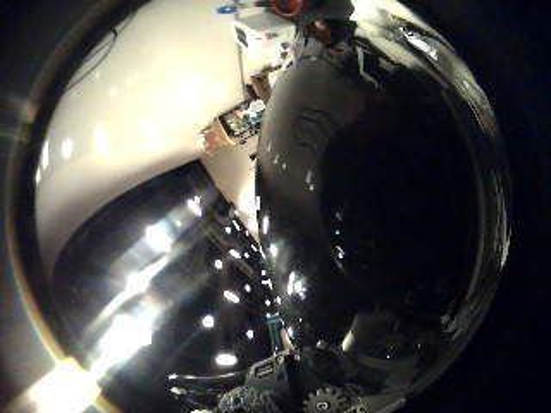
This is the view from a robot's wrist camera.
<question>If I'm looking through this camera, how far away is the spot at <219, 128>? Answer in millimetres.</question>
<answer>1886 mm.</answer>
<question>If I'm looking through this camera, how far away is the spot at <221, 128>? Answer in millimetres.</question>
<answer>1881 mm.</answer>
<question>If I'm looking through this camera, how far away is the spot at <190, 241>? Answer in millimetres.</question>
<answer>3202 mm.</answer>
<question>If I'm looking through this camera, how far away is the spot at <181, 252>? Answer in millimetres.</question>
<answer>2802 mm.</answer>
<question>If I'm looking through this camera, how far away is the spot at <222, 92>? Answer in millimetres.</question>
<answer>1114 mm.</answer>
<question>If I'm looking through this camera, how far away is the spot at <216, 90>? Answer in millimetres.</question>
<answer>1015 mm.</answer>
